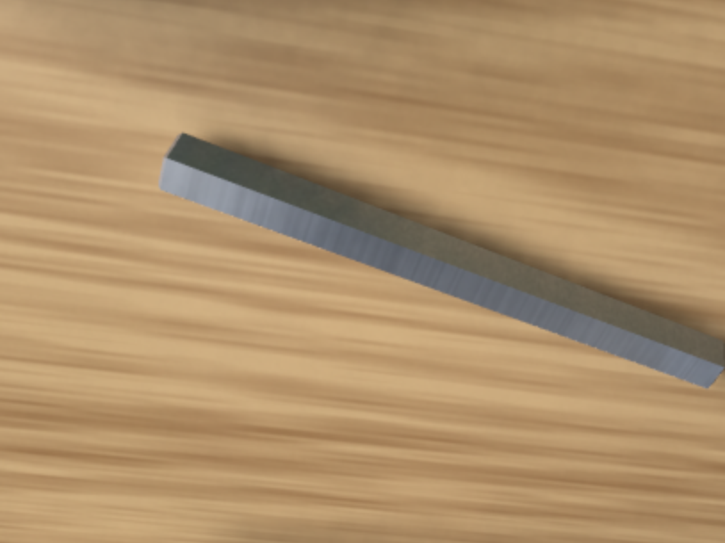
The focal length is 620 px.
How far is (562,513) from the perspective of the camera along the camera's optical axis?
10.9cm

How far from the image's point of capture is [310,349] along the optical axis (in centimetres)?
9.9

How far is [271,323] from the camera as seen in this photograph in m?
0.10

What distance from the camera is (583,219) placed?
81 mm

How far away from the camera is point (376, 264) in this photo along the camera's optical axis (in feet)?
0.27

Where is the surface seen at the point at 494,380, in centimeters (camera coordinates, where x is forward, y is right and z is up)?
(9.7, 2.1, -1.7)

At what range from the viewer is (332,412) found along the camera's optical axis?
0.343ft

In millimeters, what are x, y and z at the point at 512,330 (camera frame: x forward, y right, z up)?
(92, 23, -9)

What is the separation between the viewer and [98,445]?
0.12m

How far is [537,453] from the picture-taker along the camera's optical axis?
0.10 meters

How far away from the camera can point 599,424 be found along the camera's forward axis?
0.321ft
